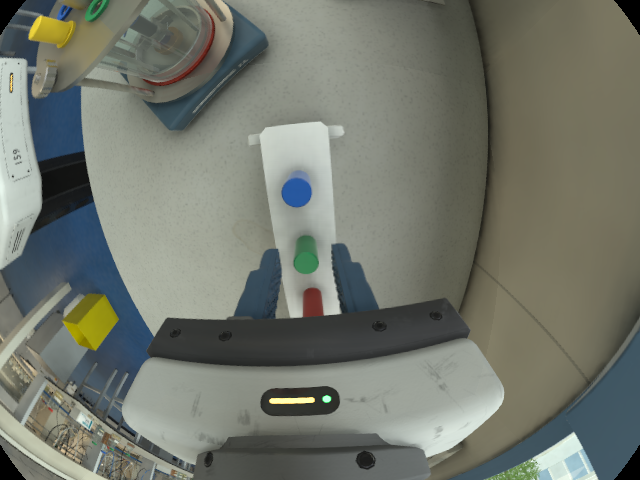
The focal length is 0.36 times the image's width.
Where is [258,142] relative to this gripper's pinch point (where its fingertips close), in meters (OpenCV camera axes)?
(-0.040, -0.093, 0.008)

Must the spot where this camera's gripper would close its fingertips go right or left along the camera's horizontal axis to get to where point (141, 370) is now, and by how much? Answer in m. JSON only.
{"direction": "left", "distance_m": 0.046}

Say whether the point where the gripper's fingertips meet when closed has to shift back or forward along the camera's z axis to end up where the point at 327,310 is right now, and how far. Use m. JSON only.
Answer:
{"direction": "forward", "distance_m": 0.056}

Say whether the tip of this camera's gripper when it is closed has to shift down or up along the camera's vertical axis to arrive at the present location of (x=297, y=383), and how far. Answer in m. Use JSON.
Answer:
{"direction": "down", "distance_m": 0.023}

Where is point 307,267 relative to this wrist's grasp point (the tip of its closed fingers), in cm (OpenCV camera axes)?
(0.1, 0.6, -0.2)

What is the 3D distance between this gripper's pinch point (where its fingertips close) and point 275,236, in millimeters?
37

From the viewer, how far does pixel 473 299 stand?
390 mm

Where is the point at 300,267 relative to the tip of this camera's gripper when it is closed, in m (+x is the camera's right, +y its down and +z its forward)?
(-0.004, 0.006, -0.003)

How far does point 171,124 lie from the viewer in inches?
8.56

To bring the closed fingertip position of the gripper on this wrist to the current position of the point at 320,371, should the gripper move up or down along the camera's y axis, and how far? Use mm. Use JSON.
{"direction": "down", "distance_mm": 22}

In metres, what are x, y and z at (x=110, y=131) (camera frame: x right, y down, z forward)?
(-0.353, -0.183, 0.238)

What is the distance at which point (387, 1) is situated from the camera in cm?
19.3

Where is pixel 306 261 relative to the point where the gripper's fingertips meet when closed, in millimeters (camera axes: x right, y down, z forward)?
(1, 2, -4)

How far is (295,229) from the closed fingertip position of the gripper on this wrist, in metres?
0.031

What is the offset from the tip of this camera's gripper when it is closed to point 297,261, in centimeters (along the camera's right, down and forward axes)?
(-0.6, 0.2, -0.5)

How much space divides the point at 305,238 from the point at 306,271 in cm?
2.9

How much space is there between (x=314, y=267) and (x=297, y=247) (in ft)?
0.067

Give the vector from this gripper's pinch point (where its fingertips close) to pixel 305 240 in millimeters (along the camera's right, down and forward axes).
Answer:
(-1, -13, 11)

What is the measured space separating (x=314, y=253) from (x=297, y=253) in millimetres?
12

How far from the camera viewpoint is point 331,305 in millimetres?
216
